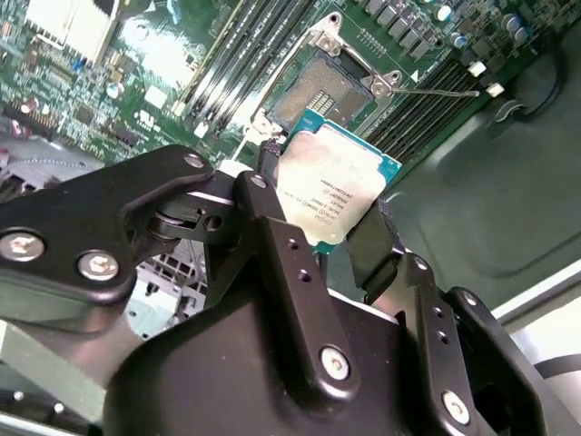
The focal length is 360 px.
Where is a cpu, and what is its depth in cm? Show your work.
Pixel: (338, 186)
Edges: (279, 157), (366, 211)
Size in the image = √((366 - 279)² + (211 - 157)²) = 102 px
Actual size ≈ 4.2 cm
Distance = focal length · actual size / size in the image = 360 · 4.2 / 102 = 14.8 cm
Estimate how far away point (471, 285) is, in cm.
18.9
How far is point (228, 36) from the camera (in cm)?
23.0
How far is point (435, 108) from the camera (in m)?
0.25
